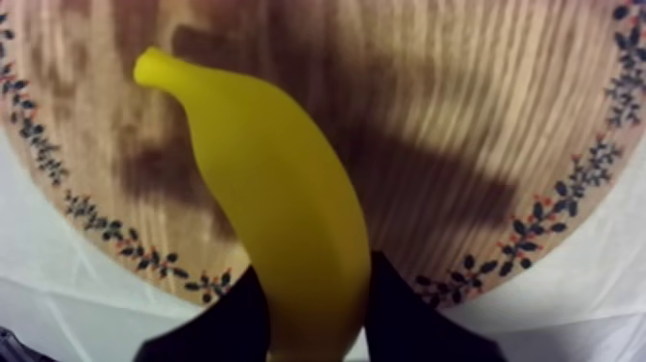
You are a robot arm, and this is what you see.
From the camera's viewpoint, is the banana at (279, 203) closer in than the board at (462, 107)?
yes
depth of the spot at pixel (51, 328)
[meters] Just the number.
0.25
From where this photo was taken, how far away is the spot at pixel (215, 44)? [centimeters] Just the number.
12
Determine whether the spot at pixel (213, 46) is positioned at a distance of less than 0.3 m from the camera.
yes
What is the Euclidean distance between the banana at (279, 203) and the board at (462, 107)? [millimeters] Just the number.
74
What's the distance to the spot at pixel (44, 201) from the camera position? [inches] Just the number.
7
